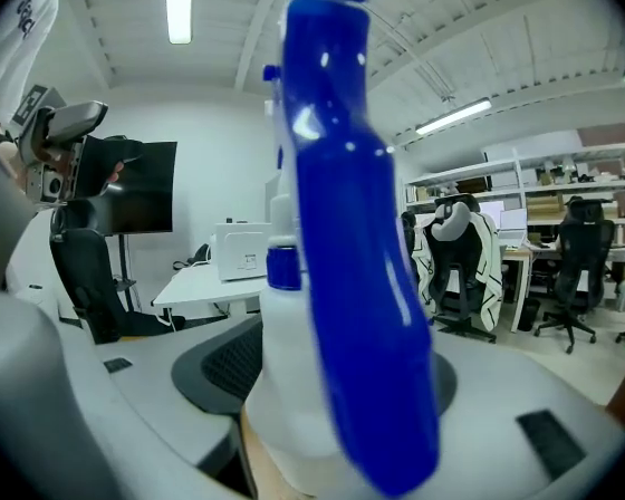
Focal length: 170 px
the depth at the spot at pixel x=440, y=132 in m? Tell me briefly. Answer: 1.97 m.
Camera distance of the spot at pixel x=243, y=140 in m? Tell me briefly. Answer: Depth: 1.39 m.
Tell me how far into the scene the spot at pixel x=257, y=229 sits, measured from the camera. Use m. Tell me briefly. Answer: That's 0.70 m.
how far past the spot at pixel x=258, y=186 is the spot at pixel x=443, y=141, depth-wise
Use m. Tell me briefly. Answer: Depth difference is 0.46 m.
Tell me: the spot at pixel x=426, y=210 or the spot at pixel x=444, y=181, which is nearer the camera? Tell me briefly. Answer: The spot at pixel x=444, y=181 is nearer the lens.
